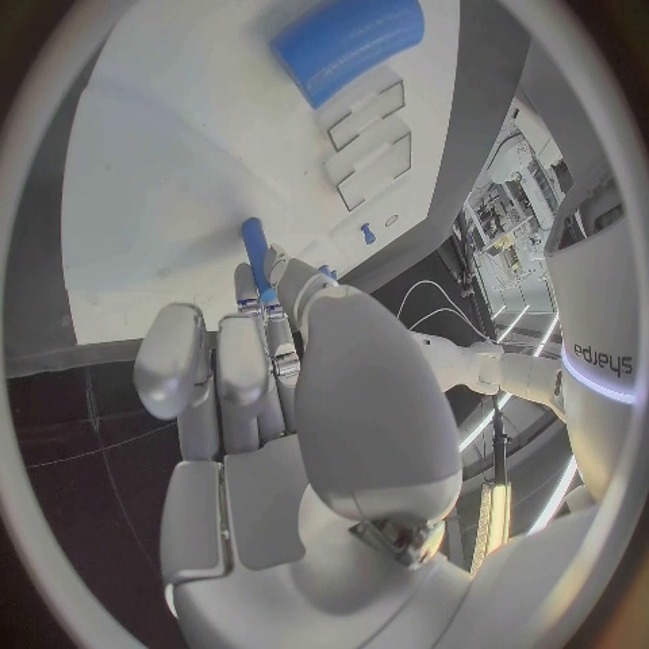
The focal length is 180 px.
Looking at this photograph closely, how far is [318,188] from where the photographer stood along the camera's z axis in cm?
13.6

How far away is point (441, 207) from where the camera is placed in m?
0.285

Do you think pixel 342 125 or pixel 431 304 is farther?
pixel 431 304

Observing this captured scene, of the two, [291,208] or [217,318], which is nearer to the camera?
[291,208]

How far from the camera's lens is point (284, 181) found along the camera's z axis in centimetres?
11.4

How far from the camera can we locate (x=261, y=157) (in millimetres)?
89

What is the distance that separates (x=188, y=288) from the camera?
0.492ft

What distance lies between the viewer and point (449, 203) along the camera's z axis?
0.931 feet

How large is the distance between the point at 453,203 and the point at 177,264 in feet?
1.545

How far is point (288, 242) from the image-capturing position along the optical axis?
0.179 meters

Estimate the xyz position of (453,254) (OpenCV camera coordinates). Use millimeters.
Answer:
(605, -244, 656)

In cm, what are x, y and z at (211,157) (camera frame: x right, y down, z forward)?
(-5.7, -7.1, 7.2)

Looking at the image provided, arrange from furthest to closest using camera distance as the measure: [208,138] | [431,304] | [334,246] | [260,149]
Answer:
[431,304], [334,246], [260,149], [208,138]

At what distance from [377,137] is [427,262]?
706 mm

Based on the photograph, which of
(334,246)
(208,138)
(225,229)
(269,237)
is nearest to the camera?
(208,138)

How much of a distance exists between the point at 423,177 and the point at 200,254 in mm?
258

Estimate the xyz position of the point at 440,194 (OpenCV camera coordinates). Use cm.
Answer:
(20.3, -17.3, 23.3)

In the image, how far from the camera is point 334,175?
0.118m

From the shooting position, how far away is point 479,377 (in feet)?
1.177

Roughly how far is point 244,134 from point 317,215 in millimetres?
100

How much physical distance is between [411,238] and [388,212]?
0.190 m

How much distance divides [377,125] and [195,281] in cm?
18.5

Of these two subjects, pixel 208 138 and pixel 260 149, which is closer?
pixel 208 138
